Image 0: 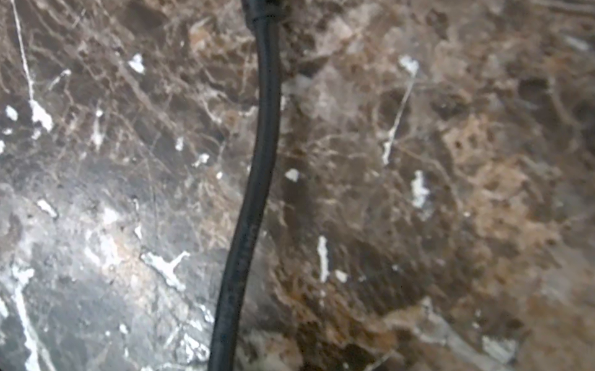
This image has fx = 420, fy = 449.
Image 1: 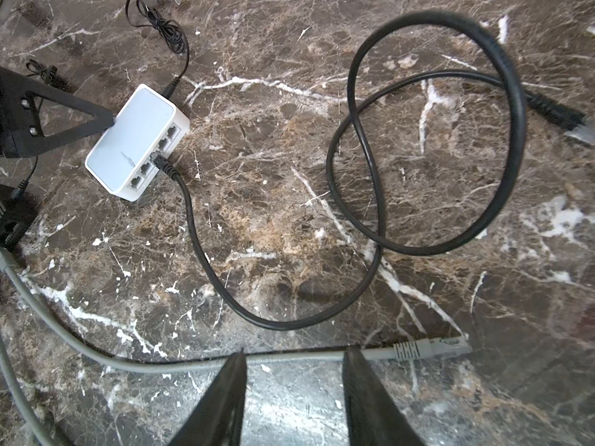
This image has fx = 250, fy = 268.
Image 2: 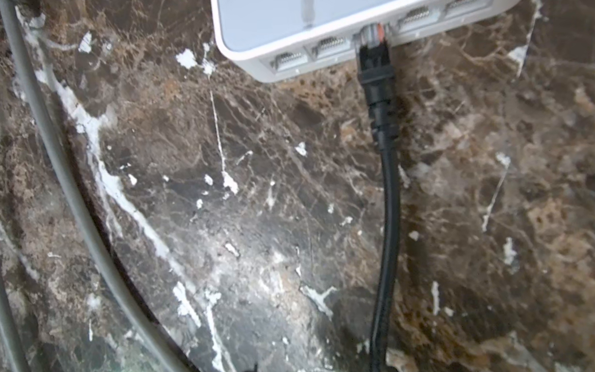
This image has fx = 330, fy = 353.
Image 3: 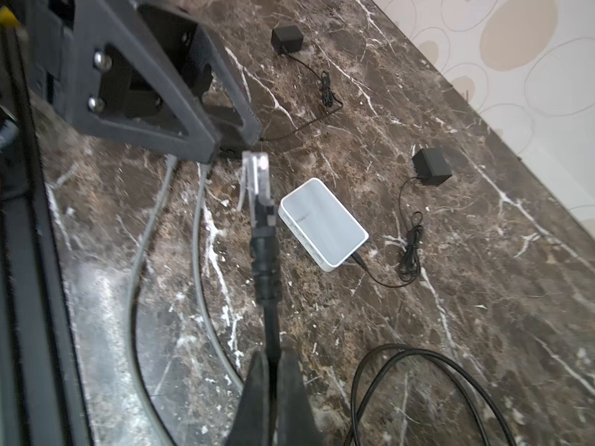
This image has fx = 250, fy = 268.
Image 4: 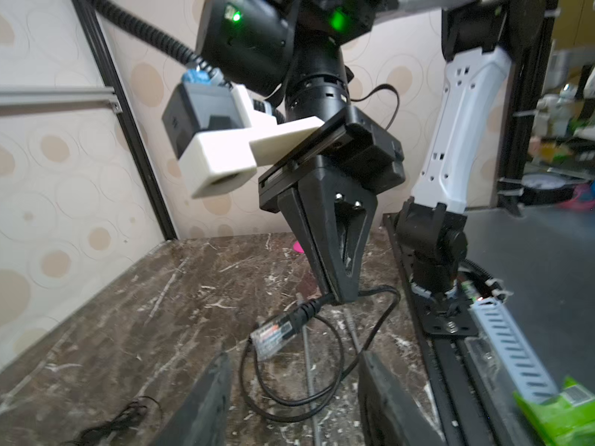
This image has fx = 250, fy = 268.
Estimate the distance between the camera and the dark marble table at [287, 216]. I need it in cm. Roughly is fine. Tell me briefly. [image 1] Approximately 21 centimetres.
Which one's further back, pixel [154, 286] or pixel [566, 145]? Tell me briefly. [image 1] Pixel [154, 286], I'd say.
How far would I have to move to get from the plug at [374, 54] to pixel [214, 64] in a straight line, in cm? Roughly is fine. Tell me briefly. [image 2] 7 centimetres or so.
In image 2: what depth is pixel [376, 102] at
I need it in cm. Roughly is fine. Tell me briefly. Roughly 10 centimetres.
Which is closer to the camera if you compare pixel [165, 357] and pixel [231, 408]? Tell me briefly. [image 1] The nearer one is pixel [231, 408].
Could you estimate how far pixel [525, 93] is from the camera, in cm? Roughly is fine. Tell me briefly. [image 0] Pixel [525, 93] sits about 10 centimetres away.
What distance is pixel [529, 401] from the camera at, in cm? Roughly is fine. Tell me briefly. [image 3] Its depth is about 32 centimetres.
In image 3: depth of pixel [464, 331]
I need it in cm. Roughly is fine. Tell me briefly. Somewhere near 33 centimetres.
